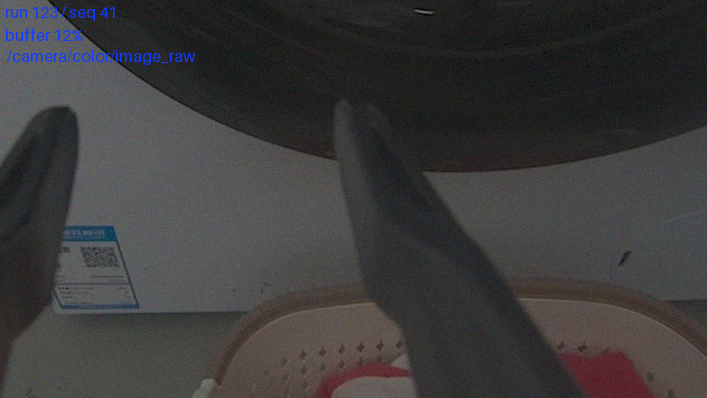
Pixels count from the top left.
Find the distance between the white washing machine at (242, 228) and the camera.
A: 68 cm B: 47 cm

B

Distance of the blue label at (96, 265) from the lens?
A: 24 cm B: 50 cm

B

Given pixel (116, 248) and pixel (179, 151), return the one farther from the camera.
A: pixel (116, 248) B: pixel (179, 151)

A

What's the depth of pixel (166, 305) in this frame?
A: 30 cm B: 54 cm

B

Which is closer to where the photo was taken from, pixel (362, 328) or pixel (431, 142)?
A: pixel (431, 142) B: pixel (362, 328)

A

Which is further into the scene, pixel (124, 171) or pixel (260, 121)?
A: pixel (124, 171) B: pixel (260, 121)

A

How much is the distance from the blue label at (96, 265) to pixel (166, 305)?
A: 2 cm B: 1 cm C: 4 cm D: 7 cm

D

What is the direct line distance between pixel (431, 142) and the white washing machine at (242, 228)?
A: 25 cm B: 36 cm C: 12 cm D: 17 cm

D

